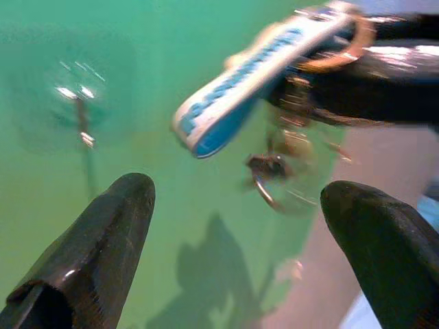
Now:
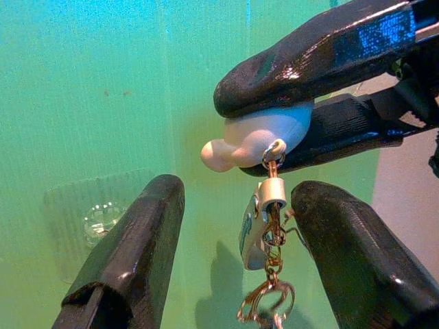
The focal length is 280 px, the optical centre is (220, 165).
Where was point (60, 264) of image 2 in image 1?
[15, 125]
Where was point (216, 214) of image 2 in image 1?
hidden
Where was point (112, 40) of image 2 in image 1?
out of view
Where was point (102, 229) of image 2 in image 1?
[68, 93]
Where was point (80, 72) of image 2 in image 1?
out of view
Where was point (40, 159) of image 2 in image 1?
out of view
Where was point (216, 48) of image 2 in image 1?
out of view
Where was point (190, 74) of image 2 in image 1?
out of view
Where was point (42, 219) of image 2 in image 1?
out of view
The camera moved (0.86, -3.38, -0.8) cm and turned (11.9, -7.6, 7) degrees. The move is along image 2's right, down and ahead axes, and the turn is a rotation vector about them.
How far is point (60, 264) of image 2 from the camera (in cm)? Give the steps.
Match in image 1: (15, 125)
Lens distortion: small
Corrected for the turn = (15, 125) rotated by (-11.9, 7.6, -7) degrees = (67, 205)
Disparity in y = 205 - 264 = -59 px
Pixels from centre = 205 - 165 = 40 px
Depth = (focal length * move down - pixels from centre * move ahead) / disparity = (280 * (-3.38) - 40 * (-0.8)) / (-59) = (-946.4 - (-32)) / (-59) = -914.4 / (-59) = 15.5 cm
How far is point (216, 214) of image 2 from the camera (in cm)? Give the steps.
Match in image 1: hidden, so can't triangulate
Depth ≈ 19.3 cm
